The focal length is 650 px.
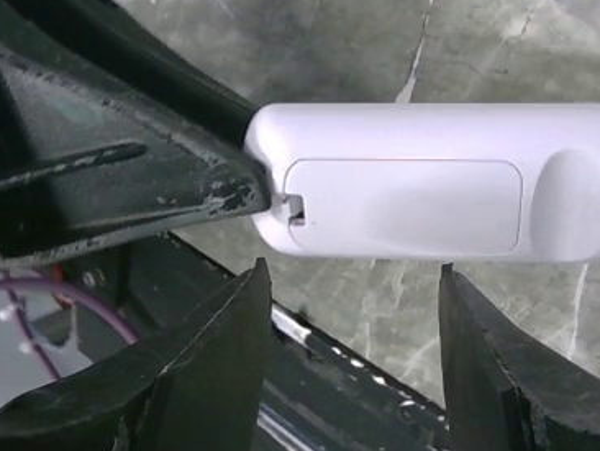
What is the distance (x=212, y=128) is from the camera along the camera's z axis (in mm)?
186

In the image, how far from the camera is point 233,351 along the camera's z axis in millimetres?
114

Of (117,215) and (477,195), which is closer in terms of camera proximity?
(477,195)

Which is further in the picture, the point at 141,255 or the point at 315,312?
the point at 141,255

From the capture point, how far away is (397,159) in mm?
157

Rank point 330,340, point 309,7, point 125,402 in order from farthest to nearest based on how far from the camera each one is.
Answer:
1. point 330,340
2. point 309,7
3. point 125,402

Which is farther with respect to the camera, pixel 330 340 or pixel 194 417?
pixel 330 340

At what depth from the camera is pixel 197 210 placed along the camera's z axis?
0.580 ft

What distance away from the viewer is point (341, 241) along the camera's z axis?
0.557ft

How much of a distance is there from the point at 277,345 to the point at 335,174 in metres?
0.18

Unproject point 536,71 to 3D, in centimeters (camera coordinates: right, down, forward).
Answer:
(7.7, -5.0, 20.0)

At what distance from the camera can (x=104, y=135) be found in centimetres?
17.8

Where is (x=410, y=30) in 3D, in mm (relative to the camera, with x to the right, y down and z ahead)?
(40, -70, 227)

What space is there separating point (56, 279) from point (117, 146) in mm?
272

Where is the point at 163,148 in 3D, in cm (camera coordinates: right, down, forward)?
(-3.5, -2.0, 17.3)

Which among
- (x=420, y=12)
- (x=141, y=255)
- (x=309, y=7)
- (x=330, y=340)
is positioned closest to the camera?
(x=420, y=12)

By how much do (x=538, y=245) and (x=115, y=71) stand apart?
12.7 cm

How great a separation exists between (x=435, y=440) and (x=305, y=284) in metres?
0.09

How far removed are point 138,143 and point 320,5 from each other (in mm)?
111

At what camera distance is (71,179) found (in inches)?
7.47

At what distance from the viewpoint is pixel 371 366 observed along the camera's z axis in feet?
0.94

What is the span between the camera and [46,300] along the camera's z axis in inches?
18.59
